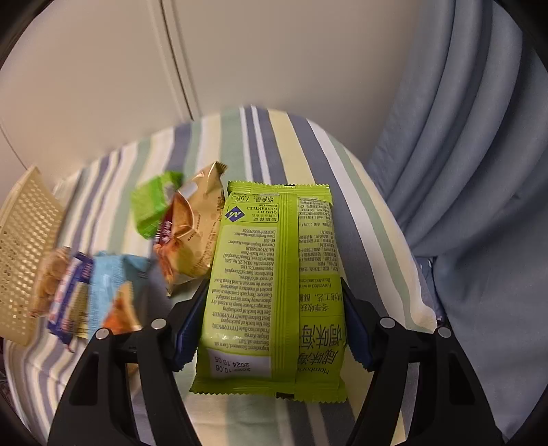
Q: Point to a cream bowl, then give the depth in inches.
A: I don't see any cream bowl in this image.
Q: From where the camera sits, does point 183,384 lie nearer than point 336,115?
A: yes
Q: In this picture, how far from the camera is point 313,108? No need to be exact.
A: about 13in
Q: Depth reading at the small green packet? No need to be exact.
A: about 8in
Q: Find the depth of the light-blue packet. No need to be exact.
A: about 6in
